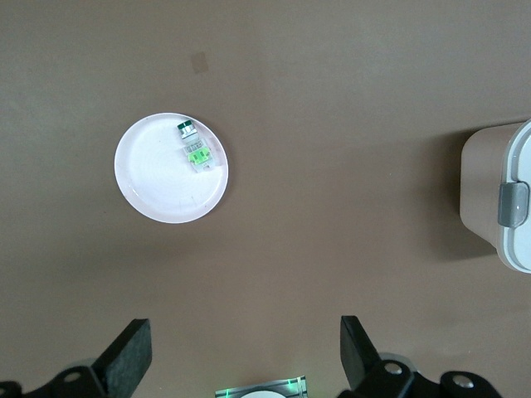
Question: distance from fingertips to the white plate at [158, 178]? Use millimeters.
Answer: The white plate at [158, 178] lies roughly 437mm from the fingertips.

